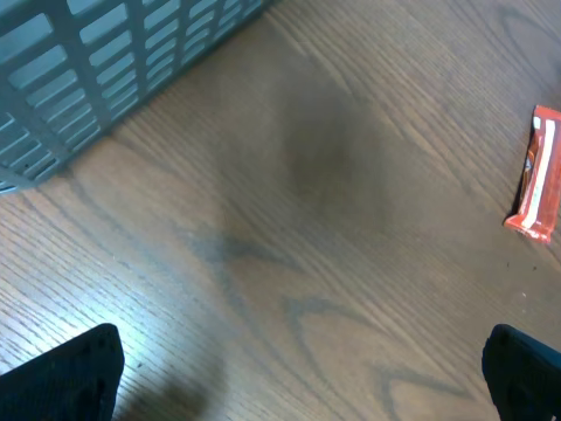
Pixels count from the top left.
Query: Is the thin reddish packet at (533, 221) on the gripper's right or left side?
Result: right
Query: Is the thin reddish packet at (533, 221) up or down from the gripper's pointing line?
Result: down
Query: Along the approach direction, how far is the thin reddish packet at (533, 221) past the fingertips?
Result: 31.4 centimeters
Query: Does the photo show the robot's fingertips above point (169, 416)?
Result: yes
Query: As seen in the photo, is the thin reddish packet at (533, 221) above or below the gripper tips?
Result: above
